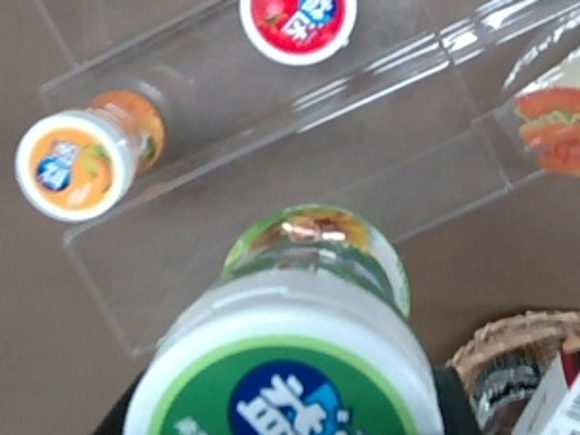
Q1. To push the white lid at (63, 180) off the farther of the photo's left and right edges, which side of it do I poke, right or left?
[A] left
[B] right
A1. A

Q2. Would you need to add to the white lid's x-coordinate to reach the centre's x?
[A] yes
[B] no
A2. A

